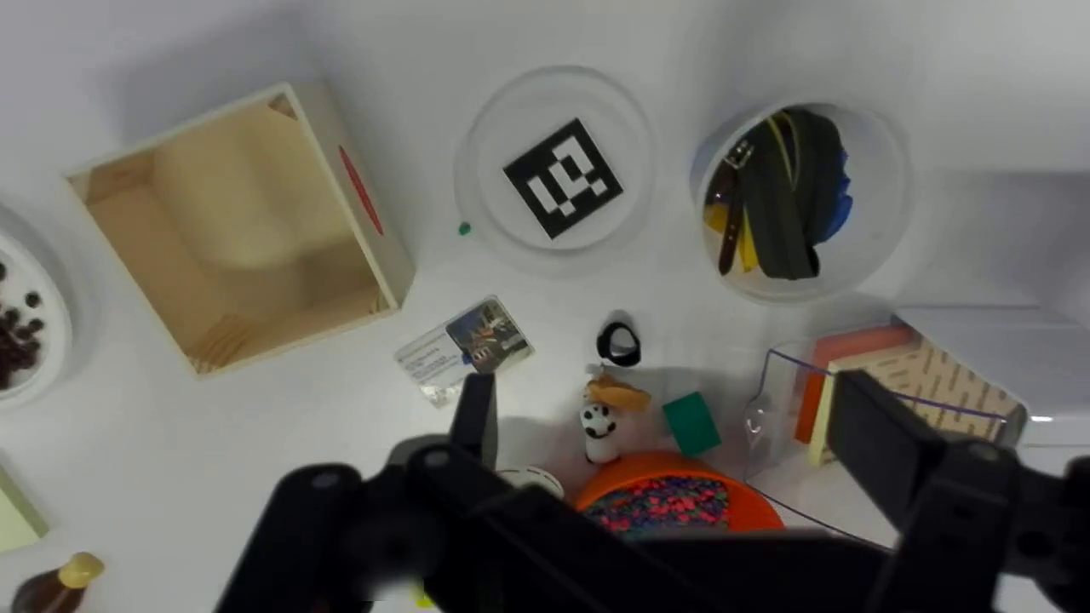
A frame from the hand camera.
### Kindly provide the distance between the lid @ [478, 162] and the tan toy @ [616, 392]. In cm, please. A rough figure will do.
About 18 cm apart.

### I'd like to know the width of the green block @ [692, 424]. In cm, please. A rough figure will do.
Something like 3 cm.

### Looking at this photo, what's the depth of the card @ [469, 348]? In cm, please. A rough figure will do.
About 44 cm.

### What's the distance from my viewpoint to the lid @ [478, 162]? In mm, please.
Somewhere near 383 mm.

